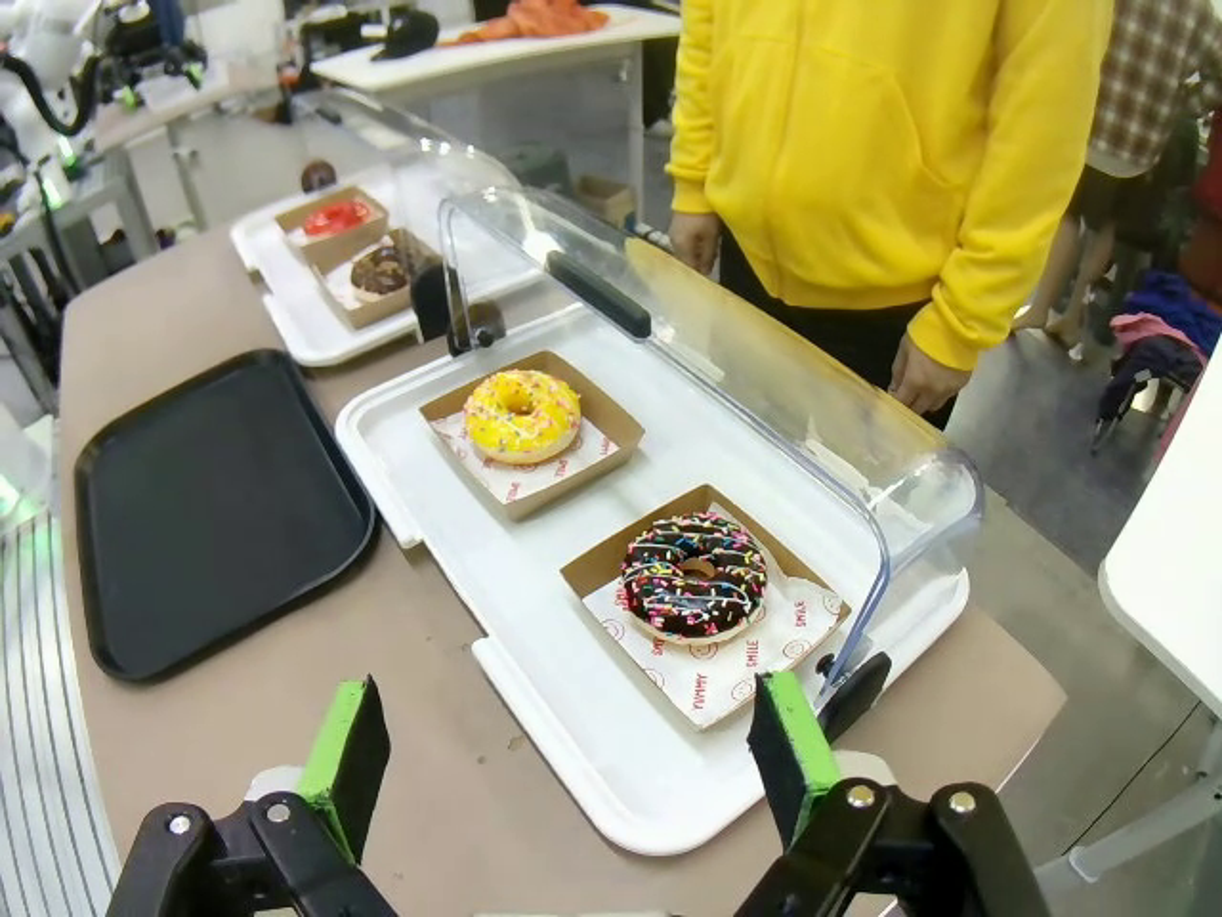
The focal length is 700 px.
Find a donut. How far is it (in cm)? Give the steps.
Position in the image: (694, 574)
Endpoints: (626, 593), (764, 565)
Apparent size = √((764 - 626)² + (593 - 565)²) = 141 px
Physical size ≈ 9.2 cm
Depth = focal length × physical size / apparent size = 700 × 9.2 / 141 = 45.7 cm
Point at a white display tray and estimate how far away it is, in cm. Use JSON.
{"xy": [659, 784], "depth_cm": 37.2}
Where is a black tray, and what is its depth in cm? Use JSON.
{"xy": [222, 505], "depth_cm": 55.6}
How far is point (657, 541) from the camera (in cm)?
46.2
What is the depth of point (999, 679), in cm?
41.1
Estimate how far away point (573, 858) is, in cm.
34.9
